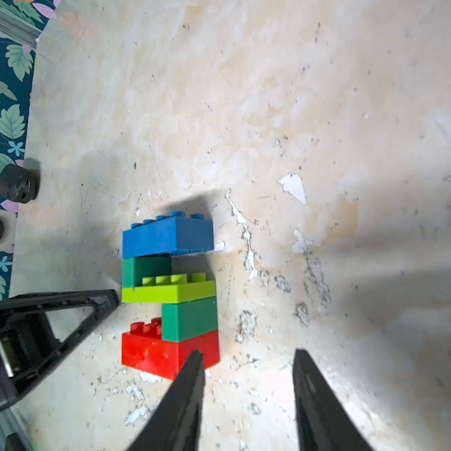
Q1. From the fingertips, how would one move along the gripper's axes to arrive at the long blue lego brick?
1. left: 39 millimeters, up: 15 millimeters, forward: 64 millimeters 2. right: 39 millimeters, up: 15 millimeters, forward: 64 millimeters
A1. 1

